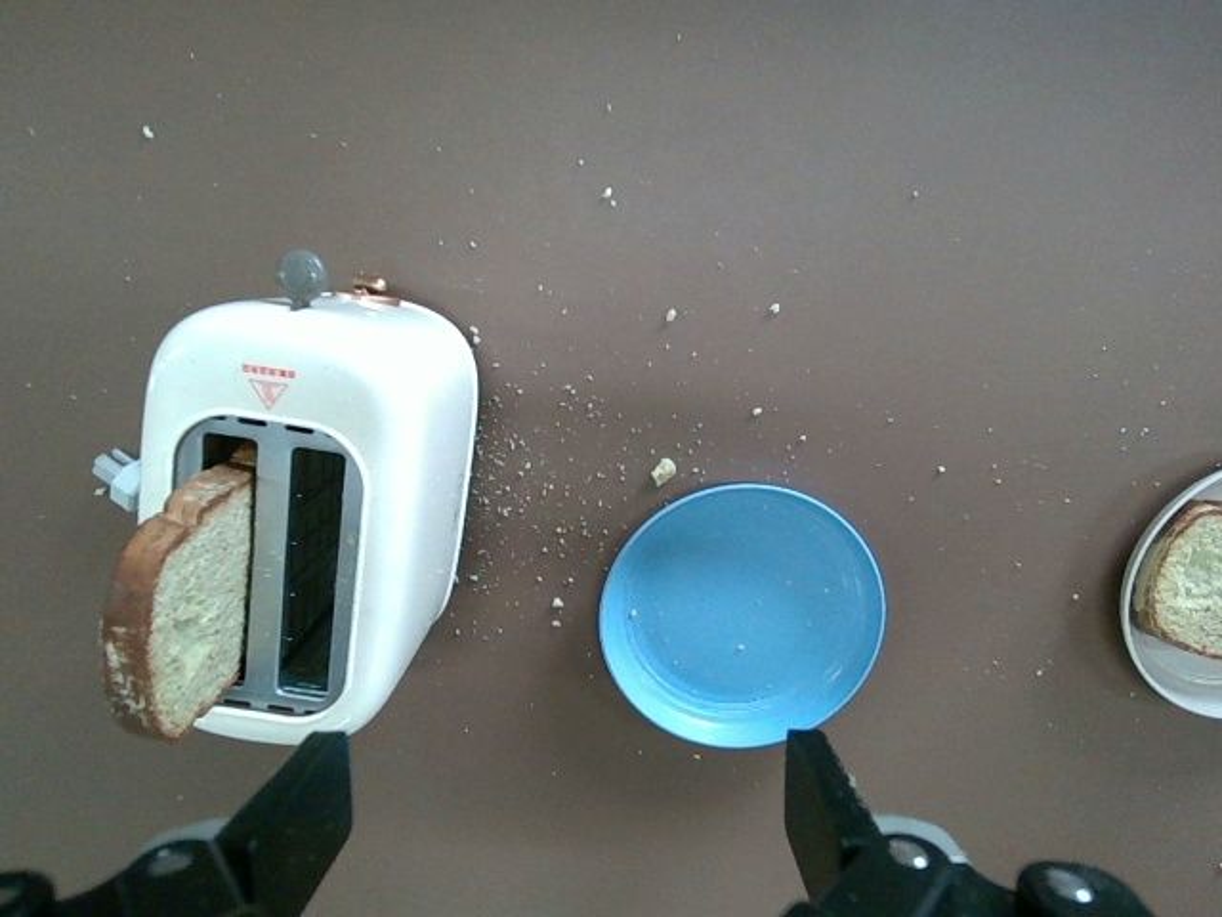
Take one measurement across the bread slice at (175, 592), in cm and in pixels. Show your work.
True size ≈ 10.6 cm
Opposite edges: (164, 738), (184, 485)
Size in the image = √((184 − 164)² + (738 − 485)²) = 254 px
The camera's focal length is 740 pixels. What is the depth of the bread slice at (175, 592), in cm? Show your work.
Distance = focal length × true size / size in the image = 740 × 10.6 / 254 = 30.9 cm
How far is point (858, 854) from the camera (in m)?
0.107
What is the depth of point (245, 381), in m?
0.329
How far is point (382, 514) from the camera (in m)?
0.347
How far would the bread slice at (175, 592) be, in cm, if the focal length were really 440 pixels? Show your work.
Distance = focal length × true size / size in the image = 440 × 10.6 / 254 = 18.4 cm
